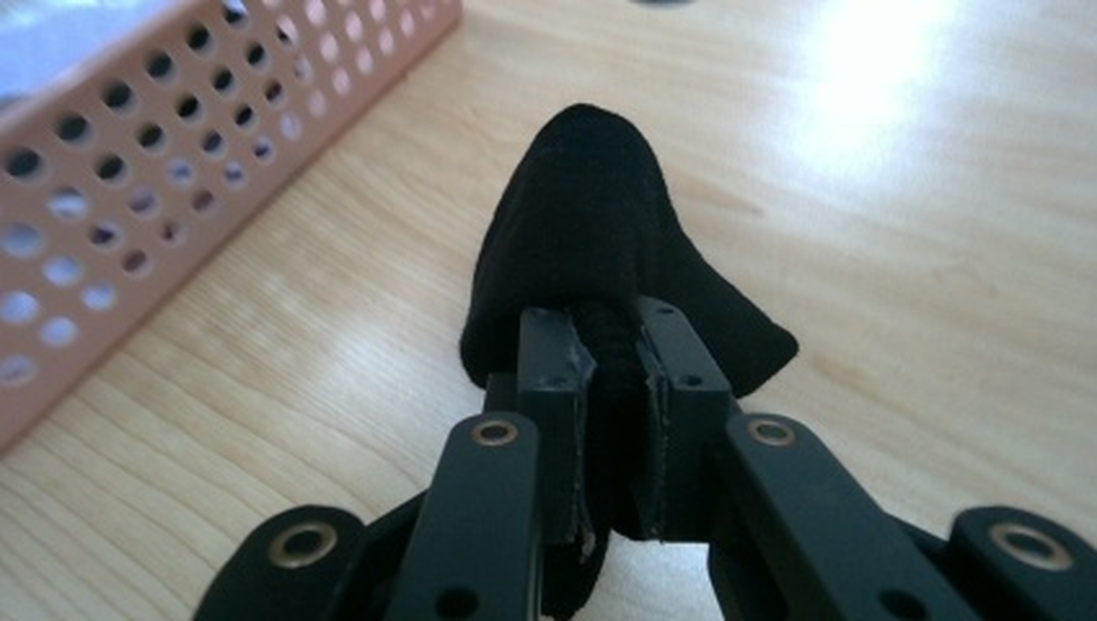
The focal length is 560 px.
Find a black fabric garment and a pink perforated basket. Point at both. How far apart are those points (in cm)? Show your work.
Black fabric garment: at (588, 249), depth ≈ 10.5 cm
Pink perforated basket: at (159, 146), depth ≈ 17.8 cm
Offset across the image ≈ 13.7 cm
Depth offset = 17.8 - 10.5 = 7.3 cm
Total distance = √(offset across the image² + depth offset²) = √(13.7² + 7.3²) = 15.5 cm
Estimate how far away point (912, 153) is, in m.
0.233
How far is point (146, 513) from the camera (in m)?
0.169
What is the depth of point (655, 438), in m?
0.076
